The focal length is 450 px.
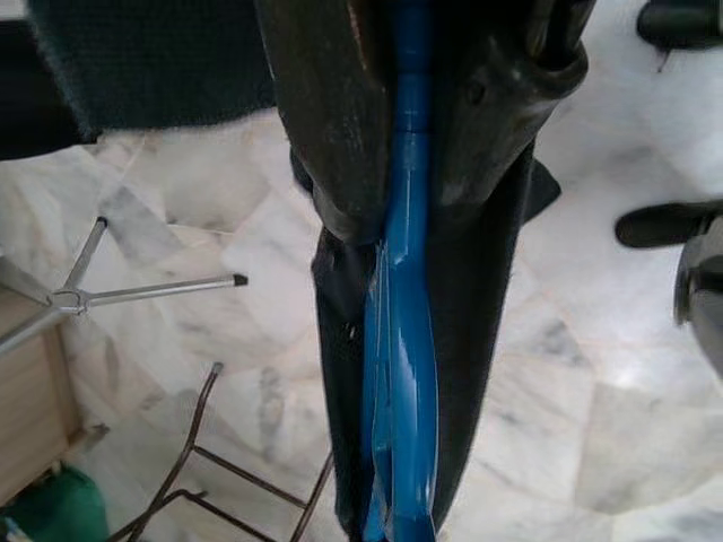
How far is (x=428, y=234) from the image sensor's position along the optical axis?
79 mm

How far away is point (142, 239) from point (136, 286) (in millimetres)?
154

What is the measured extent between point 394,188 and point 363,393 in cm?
7.7

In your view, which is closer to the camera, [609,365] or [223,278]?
[609,365]

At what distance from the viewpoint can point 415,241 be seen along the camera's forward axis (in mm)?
74

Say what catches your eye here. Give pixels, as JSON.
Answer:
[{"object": "blue hanger bar", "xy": [404, 339]}]

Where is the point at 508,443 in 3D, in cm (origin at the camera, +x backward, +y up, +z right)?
(-98.5, -36.1, 32.4)

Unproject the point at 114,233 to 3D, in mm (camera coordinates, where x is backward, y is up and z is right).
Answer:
(-1178, 119, -647)

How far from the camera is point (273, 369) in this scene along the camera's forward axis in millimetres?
1155

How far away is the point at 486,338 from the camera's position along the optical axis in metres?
0.103

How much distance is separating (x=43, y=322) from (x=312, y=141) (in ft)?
3.272

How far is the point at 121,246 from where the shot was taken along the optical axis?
3.899 ft

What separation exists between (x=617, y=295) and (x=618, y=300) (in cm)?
1.2

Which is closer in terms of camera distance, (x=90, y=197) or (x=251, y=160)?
(x=251, y=160)

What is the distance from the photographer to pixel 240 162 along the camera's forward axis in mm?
957

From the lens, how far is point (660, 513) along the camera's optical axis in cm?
91.0

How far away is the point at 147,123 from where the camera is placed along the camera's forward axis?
127mm

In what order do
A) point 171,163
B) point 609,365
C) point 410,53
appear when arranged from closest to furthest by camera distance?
point 410,53 → point 609,365 → point 171,163
